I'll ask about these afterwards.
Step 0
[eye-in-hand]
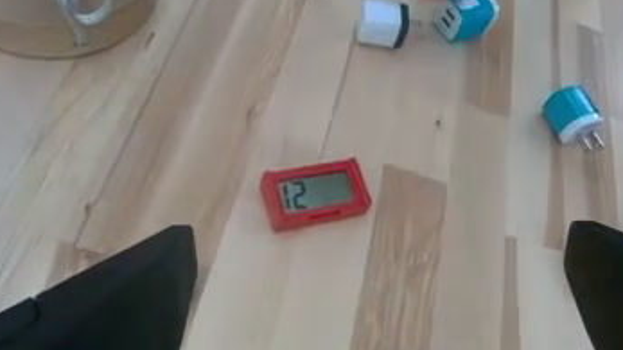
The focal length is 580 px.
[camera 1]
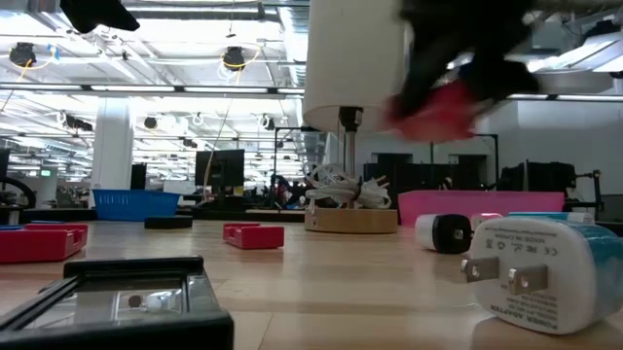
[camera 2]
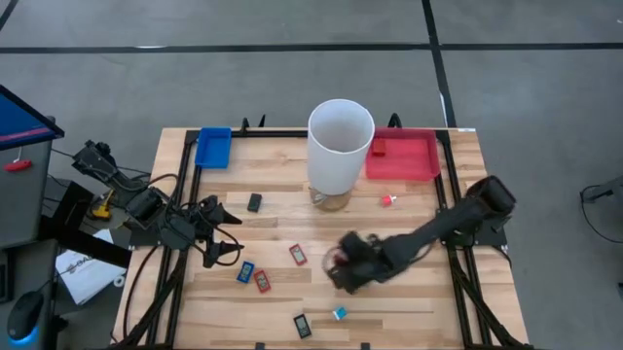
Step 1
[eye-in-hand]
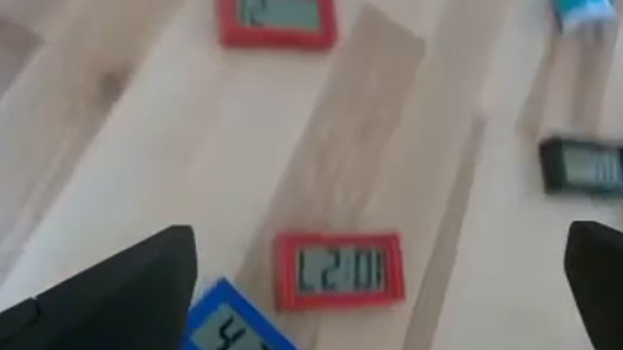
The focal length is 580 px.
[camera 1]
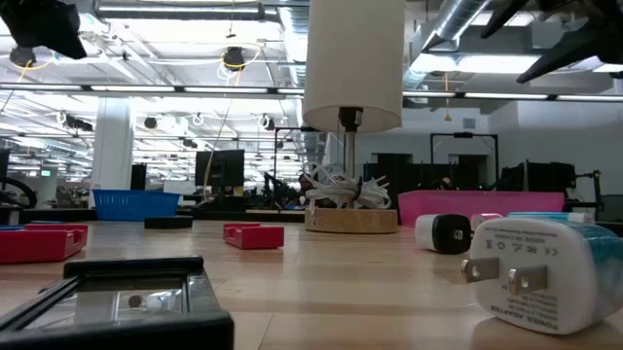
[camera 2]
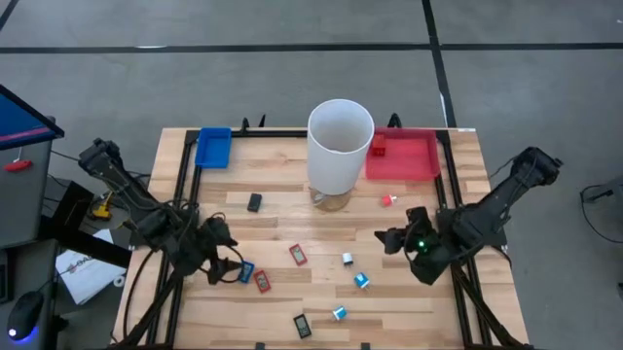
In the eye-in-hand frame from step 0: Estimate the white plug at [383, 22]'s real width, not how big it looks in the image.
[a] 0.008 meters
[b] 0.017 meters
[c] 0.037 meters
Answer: c
